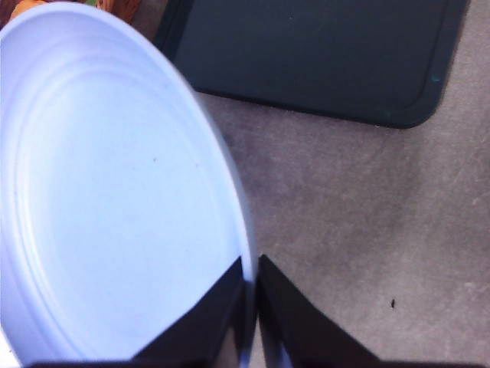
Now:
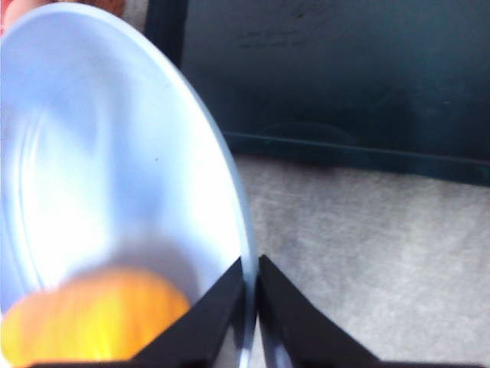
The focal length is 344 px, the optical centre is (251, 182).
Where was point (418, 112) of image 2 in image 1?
[356, 83]
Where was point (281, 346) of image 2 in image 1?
on the gripper
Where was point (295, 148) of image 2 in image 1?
[276, 97]
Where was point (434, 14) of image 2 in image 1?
[372, 30]
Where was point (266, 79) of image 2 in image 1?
[262, 51]
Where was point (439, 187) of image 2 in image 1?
[362, 127]
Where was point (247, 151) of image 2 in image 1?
[238, 98]
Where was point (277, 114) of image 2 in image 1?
[267, 75]
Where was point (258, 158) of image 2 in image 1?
[247, 103]
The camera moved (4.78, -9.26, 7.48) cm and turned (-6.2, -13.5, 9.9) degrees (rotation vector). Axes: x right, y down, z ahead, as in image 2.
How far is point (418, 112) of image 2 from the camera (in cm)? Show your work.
In image 1: (356, 83)
Lens distortion: small
Without the rotation = (356, 83) rotated by (6.2, 13.5, -9.9) degrees = (434, 1)
Disparity in y = 1 − 112 = -111 px
Pixels from centre = 1 − 182 = -181 px
Depth = (focal length × move down − pixels from centre × move ahead) ÷ disparity = (344 × (-9.26) − (-181) × 7.48) ÷ (-111) = (-3185.44 − (-1353.88)) ÷ (-111) = -1831.56 ÷ (-111) = 16.5 cm
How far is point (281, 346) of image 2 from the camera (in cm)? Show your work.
In image 1: it moves with the camera, so can't triangulate
Depth ≈ 7.7 cm
